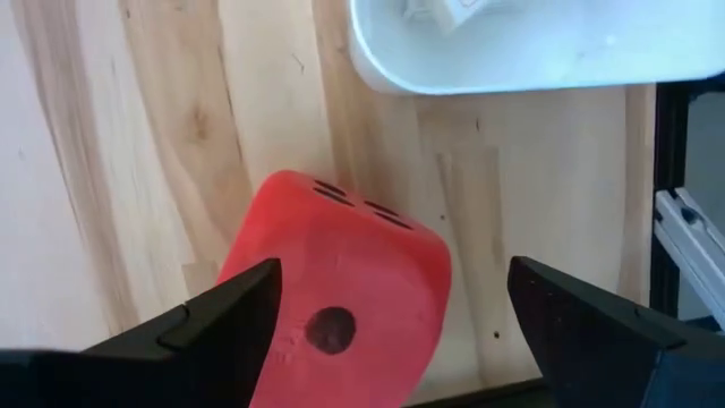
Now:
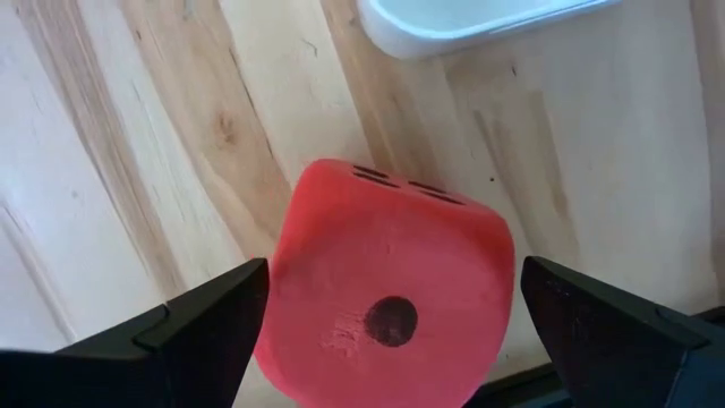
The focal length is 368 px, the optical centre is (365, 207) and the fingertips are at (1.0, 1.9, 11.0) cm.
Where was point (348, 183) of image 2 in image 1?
[307, 196]
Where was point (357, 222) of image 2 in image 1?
[312, 237]
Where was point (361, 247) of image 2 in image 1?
[313, 261]
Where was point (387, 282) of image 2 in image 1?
[332, 293]
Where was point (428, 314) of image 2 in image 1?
[367, 327]
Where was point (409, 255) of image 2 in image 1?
[355, 275]
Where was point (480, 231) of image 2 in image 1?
[424, 257]
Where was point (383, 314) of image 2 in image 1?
[324, 322]
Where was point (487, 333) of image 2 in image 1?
[418, 352]
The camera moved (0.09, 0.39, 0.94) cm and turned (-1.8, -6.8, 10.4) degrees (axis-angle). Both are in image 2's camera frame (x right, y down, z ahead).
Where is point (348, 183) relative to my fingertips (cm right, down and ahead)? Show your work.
Same point in image 1: (307, 196)
Lens distortion: small
Without the rotation = (307, 196) rotated by (1.8, 6.8, -10.4) degrees = (349, 191)
Parallax in y = 191 - 183 = 8 px, too small to triangulate
Estimated depth ≈ 10.9 cm
Right of the camera = (x - centre x) · depth / focal length = (348 - 365) · 10.9 / 368 = -0.5 cm
Down from the camera = (y - centre y) · depth / focal length = (183 - 207) · 10.9 / 368 = -0.7 cm
Offset = (right, down, depth) - fingertips = (-0.5, -0.7, 10.9) - (1.0, 1.9, 11.0) = (-1.5, -2.6, -0.1) cm
Would the fingertips close on that exact spot? no
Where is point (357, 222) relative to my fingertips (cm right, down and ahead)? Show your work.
Same point in image 1: (312, 237)
Lens distortion: small
Without the rotation = (312, 237) rotated by (1.8, 6.8, -10.4) degrees = (361, 230)
Parallax in y = 230 - 222 = 8 px, too small to triangulate
Estimated depth ≈ 10.6 cm
Right of the camera = (x - centre x) · depth / focal length = (357 - 365) · 10.6 / 368 = -0.2 cm
Down from the camera = (y - centre y) · depth / focal length = (222 - 207) · 10.6 / 368 = 0.4 cm
Offset = (right, down, depth) - fingertips = (-0.2, 0.4, 10.6) - (1.0, 1.9, 11.0) = (-1.2, -1.5, -0.4) cm
Would the fingertips close on that exact spot? maybe
